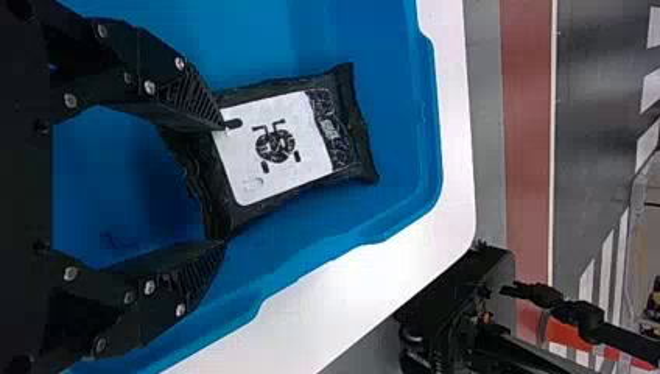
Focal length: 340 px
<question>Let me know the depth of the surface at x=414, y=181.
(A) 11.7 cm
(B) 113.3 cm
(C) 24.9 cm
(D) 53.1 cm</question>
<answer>(C)</answer>
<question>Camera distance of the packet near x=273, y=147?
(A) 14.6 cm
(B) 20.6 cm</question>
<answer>(B)</answer>
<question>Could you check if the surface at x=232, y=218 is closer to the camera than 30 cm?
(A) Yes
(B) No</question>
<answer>(A)</answer>
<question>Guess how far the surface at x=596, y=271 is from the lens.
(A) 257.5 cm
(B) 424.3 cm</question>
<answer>(B)</answer>
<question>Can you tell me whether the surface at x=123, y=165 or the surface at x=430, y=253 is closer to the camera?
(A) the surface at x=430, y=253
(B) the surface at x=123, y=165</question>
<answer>(B)</answer>
